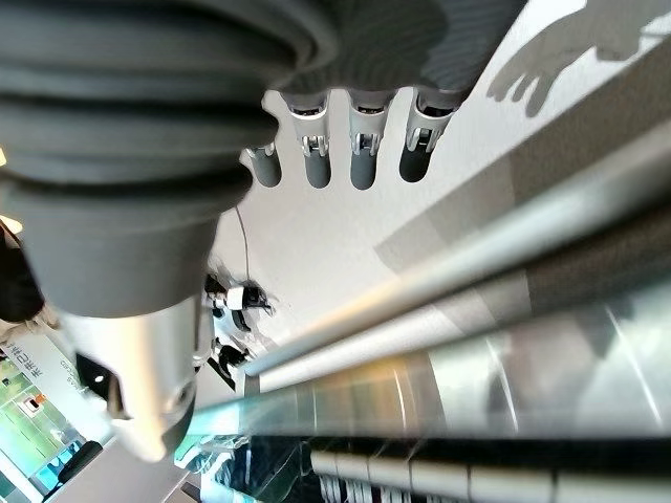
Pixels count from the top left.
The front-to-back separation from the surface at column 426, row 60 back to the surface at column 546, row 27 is 5.5 centimetres.
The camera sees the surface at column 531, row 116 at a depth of 14.0 centimetres.
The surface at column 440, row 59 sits 6.8 centimetres from the camera.
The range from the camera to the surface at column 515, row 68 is 13.6 centimetres.
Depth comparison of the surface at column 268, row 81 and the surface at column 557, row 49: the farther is the surface at column 557, row 49.
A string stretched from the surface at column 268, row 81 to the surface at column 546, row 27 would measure 13.0 centimetres.
